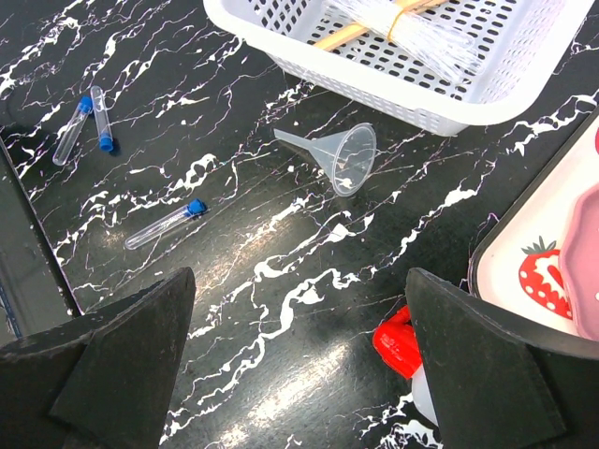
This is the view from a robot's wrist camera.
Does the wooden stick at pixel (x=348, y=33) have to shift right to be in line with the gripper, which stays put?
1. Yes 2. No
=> 2
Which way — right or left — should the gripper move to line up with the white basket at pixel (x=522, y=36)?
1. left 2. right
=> 2
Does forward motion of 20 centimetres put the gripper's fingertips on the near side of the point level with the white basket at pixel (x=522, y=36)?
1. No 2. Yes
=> 2
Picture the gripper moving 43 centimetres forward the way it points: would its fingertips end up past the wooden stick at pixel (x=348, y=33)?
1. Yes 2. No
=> 1
